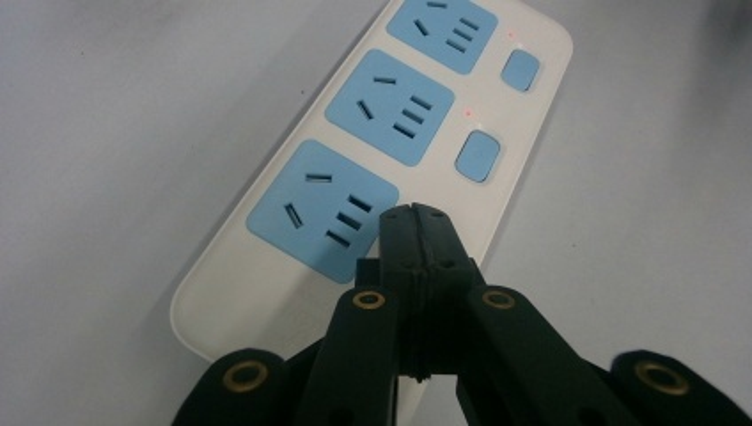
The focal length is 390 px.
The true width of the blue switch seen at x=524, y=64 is 1 cm.
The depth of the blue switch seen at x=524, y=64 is 14 cm.
